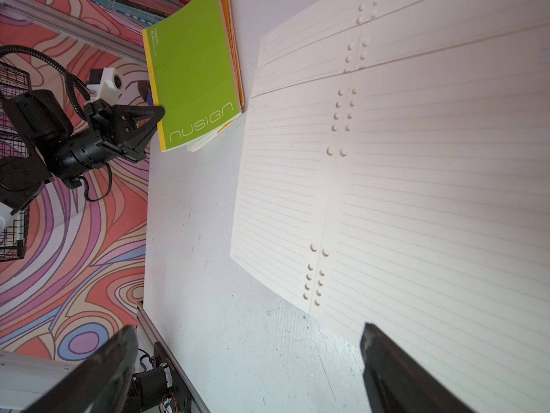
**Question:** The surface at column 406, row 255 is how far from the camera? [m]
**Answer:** 0.182 metres

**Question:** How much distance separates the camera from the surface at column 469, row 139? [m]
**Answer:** 0.160 metres

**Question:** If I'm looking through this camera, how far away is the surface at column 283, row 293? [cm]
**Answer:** 26.7 centimetres

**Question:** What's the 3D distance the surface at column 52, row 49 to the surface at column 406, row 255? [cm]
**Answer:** 87.1 centimetres

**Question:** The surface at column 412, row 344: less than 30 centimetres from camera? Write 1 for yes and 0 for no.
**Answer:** 1

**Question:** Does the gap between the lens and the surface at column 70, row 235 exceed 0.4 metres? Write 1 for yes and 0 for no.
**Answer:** 1

